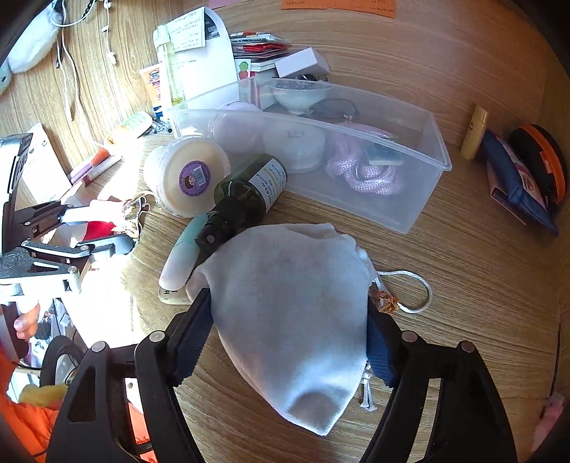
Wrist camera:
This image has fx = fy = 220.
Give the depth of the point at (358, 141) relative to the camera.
The point at (358, 141) sits about 12.6 cm away.
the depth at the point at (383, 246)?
Somewhere near 15.8 cm.
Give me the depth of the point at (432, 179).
About 11.6 cm from the camera.
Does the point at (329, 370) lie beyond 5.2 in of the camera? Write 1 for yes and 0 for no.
0
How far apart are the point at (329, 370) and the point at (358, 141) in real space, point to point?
I'd say 13.0 cm.
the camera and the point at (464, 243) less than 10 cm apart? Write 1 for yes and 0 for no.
0
